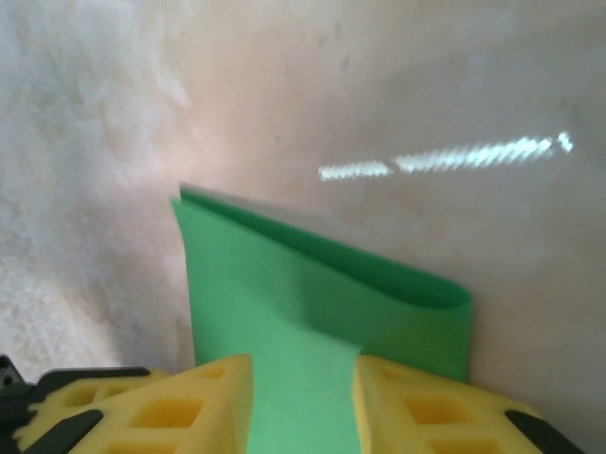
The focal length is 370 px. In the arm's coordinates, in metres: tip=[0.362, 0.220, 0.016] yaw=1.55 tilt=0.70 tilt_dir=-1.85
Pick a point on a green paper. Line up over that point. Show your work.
Green paper: at (285, 295)
Going straight down, the gripper lands at: (316, 362)
Gap right in the image ≈ -0.010 m
Gap up in the image ≈ 0.017 m
Image right, in the arm's axes = (cos(yaw), sin(yaw)) = (cos(1.55), sin(1.55)) = (0.021, 1.000)
Image up, in the arm's axes = (-sin(yaw), cos(yaw)) = (-1.000, 0.021)
Move = gap right × image right + gap up × image up = -0.010 × (0.021, 1.000) + 0.017 × (-1.000, 0.021) = (-0.017, -0.010) m
Target = tip + move = (0.362, 0.220) + (-0.017, -0.010) = (0.345, 0.210) m
Distance to move = √((-0.017)² + (-0.010)²) = 0.01972 m
Already lined up (within 0.02 m)? 0.01972 < 0.02, so yes
